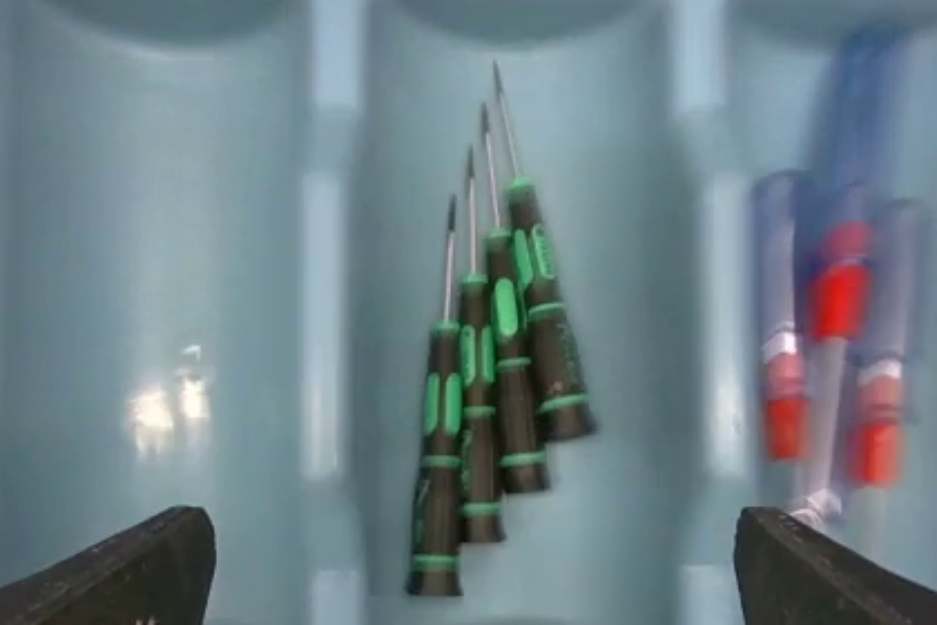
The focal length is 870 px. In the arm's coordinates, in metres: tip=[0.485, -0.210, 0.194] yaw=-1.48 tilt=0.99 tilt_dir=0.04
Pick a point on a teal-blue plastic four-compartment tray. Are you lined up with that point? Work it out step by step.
Teal-blue plastic four-compartment tray: at (155, 121)
Spot straight below the gripper: (460, 520)
Gap right in the picture ~ -0.118 m
Gap up in the picture ~ 0.154 m
Picture right, in the arm's axes = (cos(yaw), sin(yaw)) = (cos(-1.48), sin(-1.48)) = (0.091, -0.996)
Picture up, in the arm's axes = (-sin(yaw), cos(yaw)) = (0.996, 0.091)
Move = gap right * picture right + gap up * picture up = -0.118 * (0.091, -0.996) + 0.154 * (0.996, 0.091) = (0.143, 0.132) m
Goal = tip + move = (0.485, -0.210) + (0.143, 0.132) = (0.628, -0.078) m
Distance to move = sqrt(0.143**2 + 0.132**2) = 0.195 m
Lined up (within 0.02 m)? 0.195 >= 0.02, so no
